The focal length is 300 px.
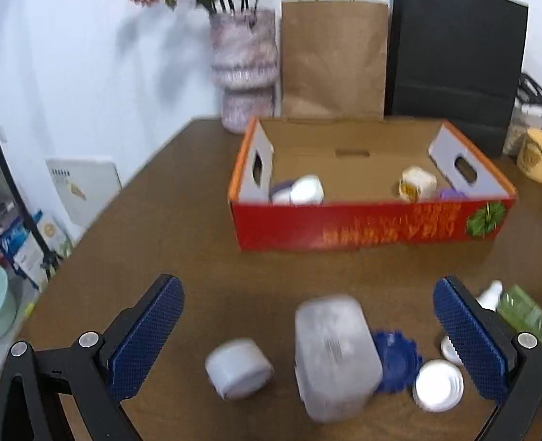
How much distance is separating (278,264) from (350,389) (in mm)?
180

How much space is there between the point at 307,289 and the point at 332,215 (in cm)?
7.5

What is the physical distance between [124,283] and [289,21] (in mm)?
506

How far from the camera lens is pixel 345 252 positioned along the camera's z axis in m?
0.309

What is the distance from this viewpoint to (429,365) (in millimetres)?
185

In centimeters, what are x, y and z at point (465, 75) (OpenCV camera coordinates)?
(33.2, -24.6, 38.5)

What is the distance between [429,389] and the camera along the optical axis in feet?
0.558

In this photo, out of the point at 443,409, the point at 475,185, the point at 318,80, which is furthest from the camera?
the point at 318,80

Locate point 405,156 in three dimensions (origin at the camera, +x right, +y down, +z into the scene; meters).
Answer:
(0.230, -0.107, 0.461)

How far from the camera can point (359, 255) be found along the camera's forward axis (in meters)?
0.304

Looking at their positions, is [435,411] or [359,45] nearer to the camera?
[435,411]

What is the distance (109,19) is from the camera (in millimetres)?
540

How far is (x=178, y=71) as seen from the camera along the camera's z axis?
1.992 feet

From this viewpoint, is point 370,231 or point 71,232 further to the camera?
point 71,232

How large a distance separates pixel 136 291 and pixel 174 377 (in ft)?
0.345

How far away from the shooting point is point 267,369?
0.189 meters

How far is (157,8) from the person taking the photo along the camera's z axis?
513 mm

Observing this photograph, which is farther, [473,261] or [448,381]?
[473,261]

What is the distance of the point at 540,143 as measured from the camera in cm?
35.3

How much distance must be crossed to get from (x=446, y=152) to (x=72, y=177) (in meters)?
1.142

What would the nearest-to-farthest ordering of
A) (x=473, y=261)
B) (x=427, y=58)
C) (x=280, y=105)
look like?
(x=473, y=261) → (x=427, y=58) → (x=280, y=105)

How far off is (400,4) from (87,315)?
2.015 ft

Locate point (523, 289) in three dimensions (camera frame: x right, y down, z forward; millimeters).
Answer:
(272, 86, 233)
